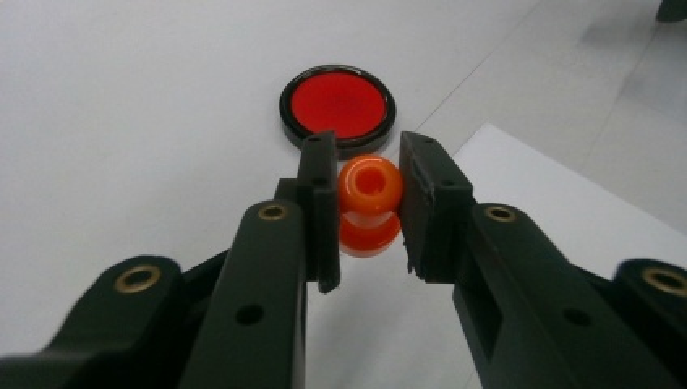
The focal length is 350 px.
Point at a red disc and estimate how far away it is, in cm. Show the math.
Location: (337, 104)
Edges: (280, 96), (393, 124)
Apparent span = √((393 - 280)² + (124 - 96)²) = 116 px
Physical span ≈ 6.8 cm
Distance from the camera = focal length × physical span / apparent span = 350 × 6.8 / 116 = 20.5 cm
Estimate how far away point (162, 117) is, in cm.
20.6
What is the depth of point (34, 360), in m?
0.038
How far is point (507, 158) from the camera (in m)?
0.210
